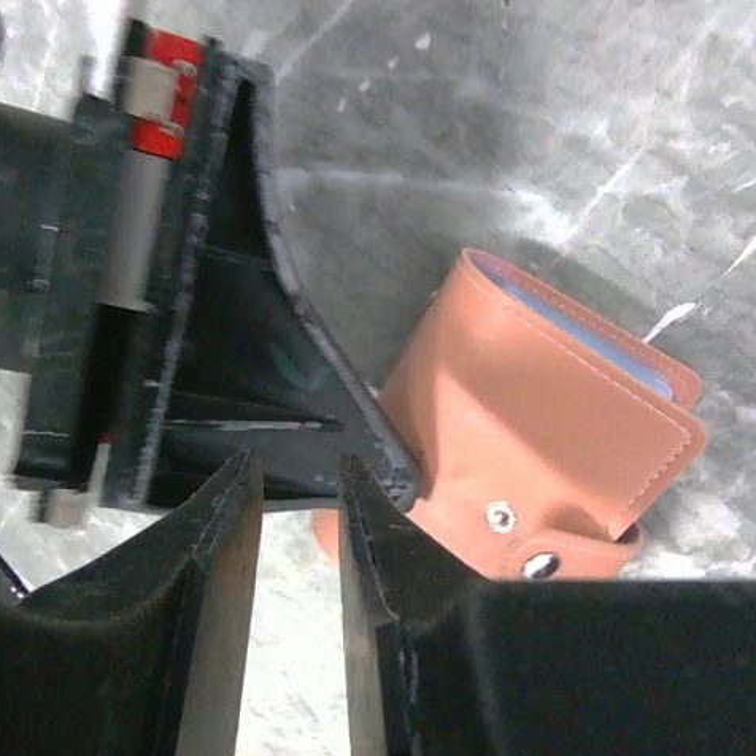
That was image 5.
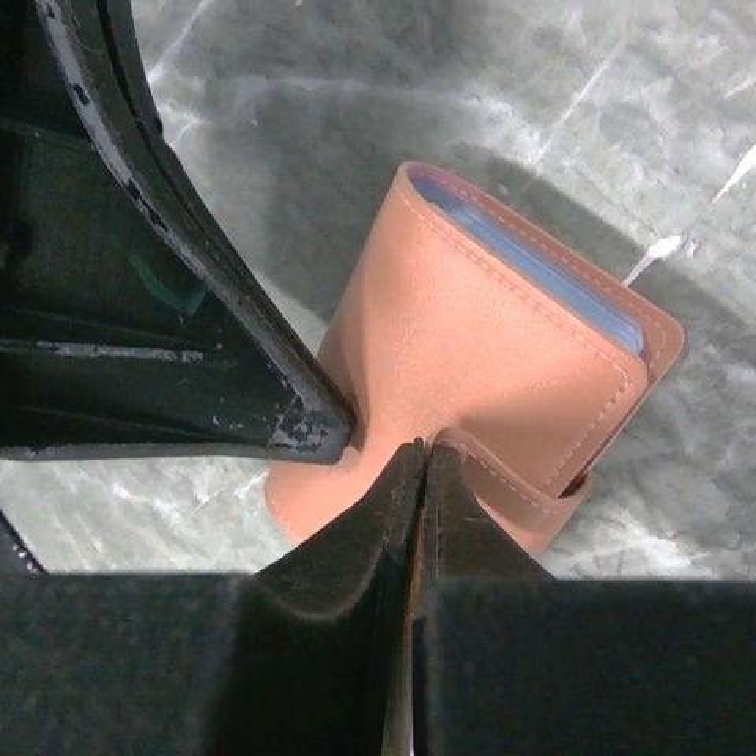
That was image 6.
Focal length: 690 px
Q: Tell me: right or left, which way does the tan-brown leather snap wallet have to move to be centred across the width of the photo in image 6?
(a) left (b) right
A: a
